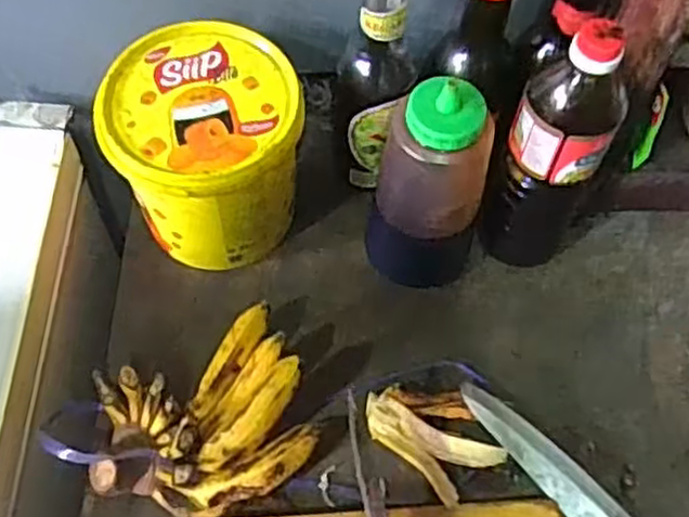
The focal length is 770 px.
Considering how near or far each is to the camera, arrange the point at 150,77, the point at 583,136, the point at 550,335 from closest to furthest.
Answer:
the point at 583,136
the point at 150,77
the point at 550,335

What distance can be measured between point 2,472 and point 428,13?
1.688 ft

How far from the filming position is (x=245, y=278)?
0.733m

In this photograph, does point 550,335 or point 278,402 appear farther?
point 550,335

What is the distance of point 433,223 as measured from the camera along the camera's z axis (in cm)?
62.7

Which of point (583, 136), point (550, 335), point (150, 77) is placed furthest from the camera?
point (550, 335)

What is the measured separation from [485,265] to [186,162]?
0.997 ft

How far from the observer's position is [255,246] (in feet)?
2.343

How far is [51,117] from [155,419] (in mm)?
329

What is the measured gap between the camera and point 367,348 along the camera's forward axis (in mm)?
702

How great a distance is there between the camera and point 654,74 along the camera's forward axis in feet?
1.888

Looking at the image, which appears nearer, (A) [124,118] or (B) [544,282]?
(A) [124,118]

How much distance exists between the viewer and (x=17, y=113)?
757mm

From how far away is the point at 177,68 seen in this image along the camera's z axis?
0.647 metres

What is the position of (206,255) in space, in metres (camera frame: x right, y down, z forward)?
(-0.128, -0.003, 0.716)

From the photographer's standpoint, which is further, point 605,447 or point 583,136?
point 605,447

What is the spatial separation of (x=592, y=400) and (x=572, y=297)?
9.8 cm

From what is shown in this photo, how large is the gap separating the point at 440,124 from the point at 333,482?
0.986 ft

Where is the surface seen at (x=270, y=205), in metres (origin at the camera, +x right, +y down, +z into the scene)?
(-0.064, -0.046, 0.666)

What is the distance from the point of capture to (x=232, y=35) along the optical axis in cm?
65.4

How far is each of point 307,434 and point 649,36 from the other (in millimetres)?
398

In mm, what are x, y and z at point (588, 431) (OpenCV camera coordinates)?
(205, 145, 664)

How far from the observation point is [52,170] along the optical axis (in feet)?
2.353
